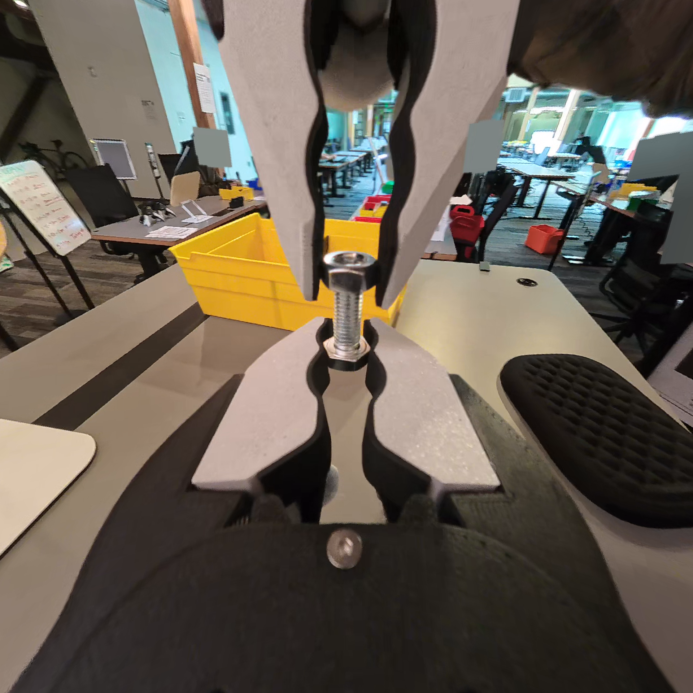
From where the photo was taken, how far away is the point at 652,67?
0.163m

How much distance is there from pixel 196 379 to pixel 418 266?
1.535ft

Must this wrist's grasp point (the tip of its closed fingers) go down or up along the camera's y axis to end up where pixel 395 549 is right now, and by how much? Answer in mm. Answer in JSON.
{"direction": "down", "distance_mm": 45}

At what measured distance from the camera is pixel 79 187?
2.323m

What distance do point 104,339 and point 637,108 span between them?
301.13 inches

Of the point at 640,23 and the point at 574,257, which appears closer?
the point at 640,23

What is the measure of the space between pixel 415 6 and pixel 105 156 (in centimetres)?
381.7

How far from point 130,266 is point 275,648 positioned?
4458mm

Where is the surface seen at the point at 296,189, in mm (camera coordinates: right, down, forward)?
(-13, -41, 76)

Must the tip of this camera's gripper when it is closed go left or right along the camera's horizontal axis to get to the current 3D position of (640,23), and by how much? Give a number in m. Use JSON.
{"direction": "right", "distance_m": 0.149}

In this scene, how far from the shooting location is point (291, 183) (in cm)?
7.5

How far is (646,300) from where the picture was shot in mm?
1902

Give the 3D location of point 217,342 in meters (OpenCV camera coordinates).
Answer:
(-0.171, -0.006, 0.387)

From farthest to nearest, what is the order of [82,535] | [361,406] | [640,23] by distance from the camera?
[361,406]
[82,535]
[640,23]

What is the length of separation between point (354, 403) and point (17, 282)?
4.554m

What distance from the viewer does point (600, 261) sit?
351.5 centimetres

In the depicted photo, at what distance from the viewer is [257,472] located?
0.212 ft

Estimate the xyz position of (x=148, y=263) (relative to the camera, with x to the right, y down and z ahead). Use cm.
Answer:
(-149.6, -62.6, 219.8)

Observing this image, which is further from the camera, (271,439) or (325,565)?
(271,439)

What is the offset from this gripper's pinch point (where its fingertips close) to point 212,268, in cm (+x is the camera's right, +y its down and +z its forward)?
(-17.1, -8.9, 22.8)

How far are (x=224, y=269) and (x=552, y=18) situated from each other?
34.6cm

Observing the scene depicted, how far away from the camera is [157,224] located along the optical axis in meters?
2.292

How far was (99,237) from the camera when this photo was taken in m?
2.061

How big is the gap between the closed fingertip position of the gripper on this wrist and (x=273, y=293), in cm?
25.1

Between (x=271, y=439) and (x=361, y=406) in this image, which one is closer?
(x=271, y=439)

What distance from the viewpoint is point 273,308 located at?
0.388 meters

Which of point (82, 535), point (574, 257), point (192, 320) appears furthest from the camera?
point (574, 257)
